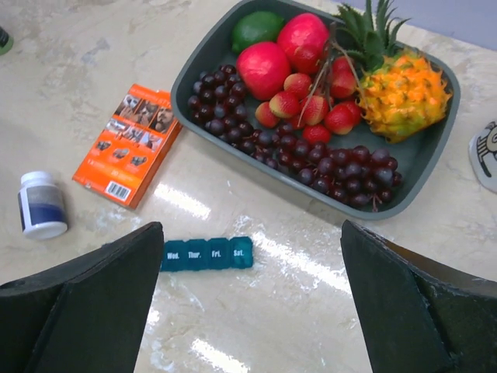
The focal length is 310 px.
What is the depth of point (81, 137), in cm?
48.0
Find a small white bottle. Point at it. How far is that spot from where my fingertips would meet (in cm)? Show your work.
Where the fingertips would meet: at (251, 228), depth ≈ 14.9 cm
Small white bottle: at (43, 219), depth ≈ 39.3 cm
Forward = object depth − fingertip depth = 39.3 − 14.9 = 24.4 cm
Right of the fingertips ≈ -27.3 cm
Down from the fingertips ≈ 1.9 cm
Distance = √(forward² + right² + down²) = √(24.4² + (-27.3)² + 1.9²) = 36.7 cm
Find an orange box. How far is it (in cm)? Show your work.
Position in the image: (121, 163)
Edges: (103, 195), (162, 91)
Size in pixels = √((162 − 103)² + (195 − 91)²) = 120 px
Physical size ≈ 17.8 cm
Distance = focal length × physical size / size in pixels = 310 × 17.8 / 120 = 46.0 cm
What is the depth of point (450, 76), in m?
0.38
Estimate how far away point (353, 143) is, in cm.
43.2
